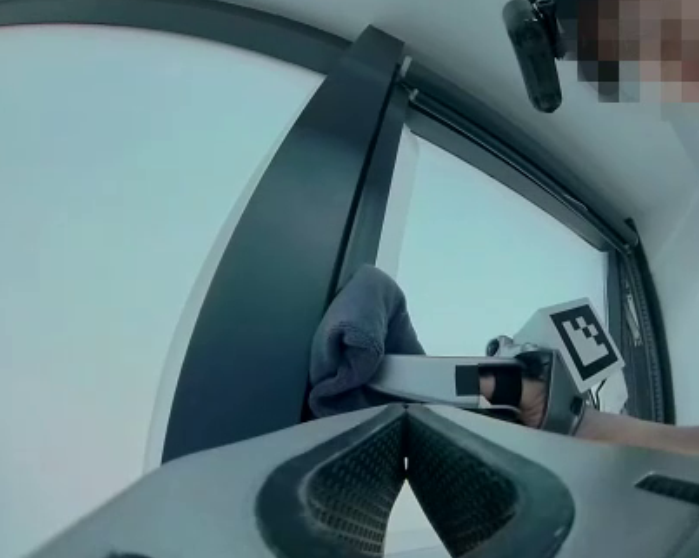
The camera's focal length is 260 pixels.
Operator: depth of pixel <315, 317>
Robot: 0.188 m.
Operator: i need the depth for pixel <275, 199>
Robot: 0.205 m.
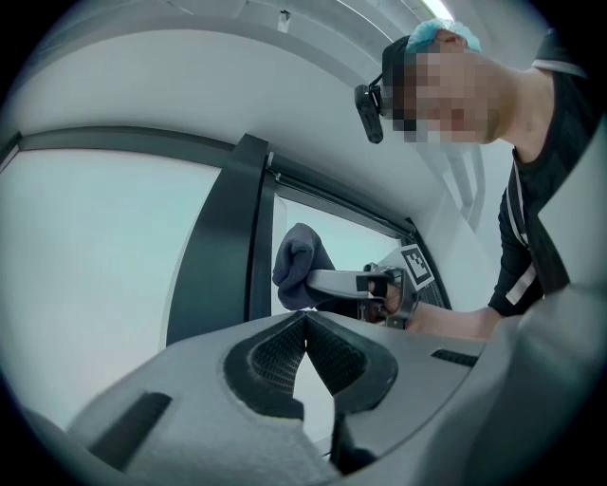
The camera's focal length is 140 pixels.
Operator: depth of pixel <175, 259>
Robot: 0.248 m.
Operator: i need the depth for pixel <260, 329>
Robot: 0.074 m.
